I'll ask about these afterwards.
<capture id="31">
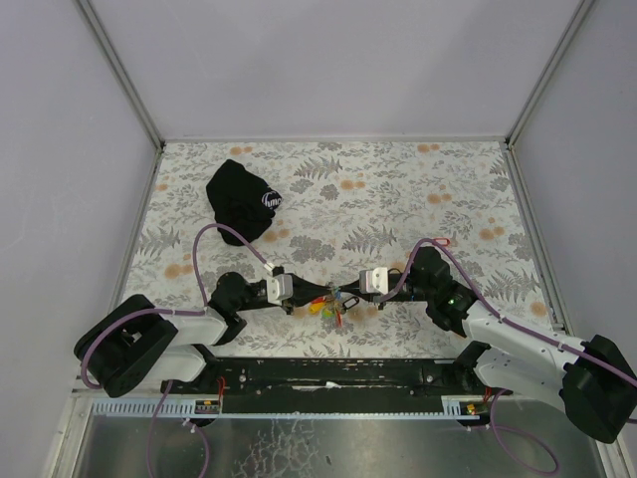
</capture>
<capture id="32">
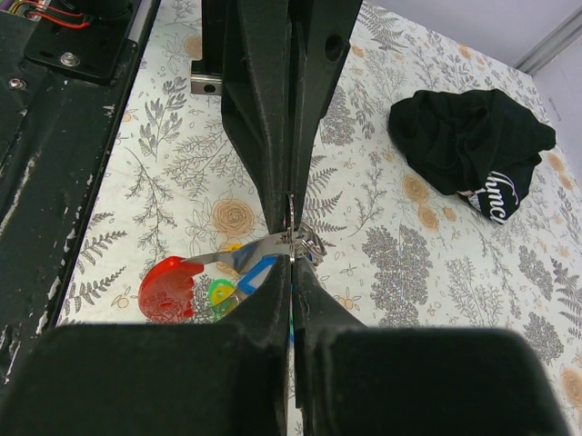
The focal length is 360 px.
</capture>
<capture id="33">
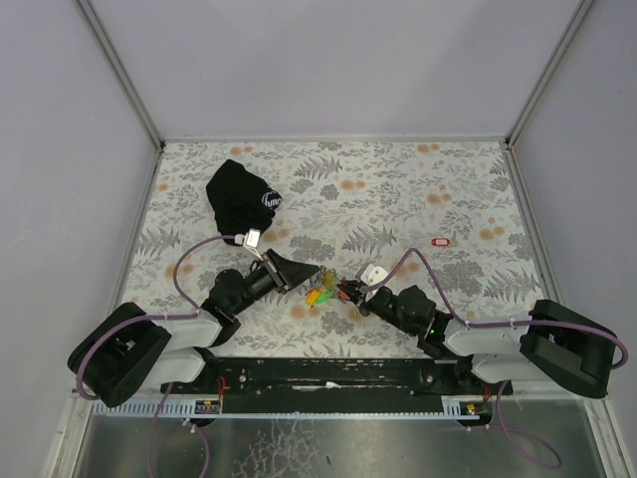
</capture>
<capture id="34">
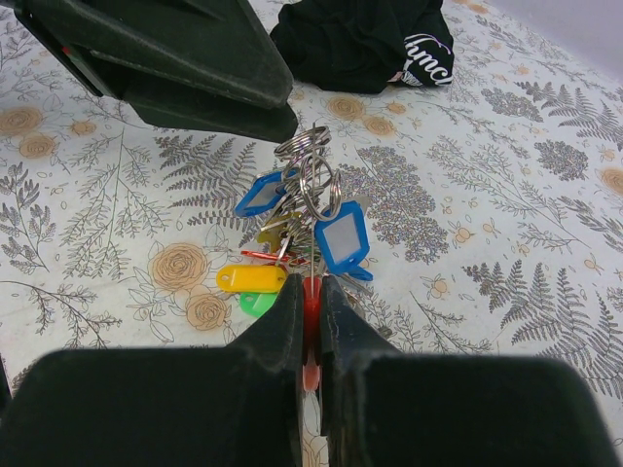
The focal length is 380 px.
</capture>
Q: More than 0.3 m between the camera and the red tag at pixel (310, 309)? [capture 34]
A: no
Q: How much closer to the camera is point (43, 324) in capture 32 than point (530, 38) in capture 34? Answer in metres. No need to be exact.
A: 0.30 m
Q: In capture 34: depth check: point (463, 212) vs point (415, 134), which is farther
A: point (415, 134)
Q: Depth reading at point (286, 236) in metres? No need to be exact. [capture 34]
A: 0.20 m
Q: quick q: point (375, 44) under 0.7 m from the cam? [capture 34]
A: yes
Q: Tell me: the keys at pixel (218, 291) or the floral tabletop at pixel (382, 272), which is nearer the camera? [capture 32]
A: the keys
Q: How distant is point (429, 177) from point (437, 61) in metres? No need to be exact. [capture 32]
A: 0.28 m
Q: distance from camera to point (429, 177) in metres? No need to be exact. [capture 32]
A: 0.44 m
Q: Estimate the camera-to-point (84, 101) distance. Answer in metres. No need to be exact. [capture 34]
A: 0.36 m
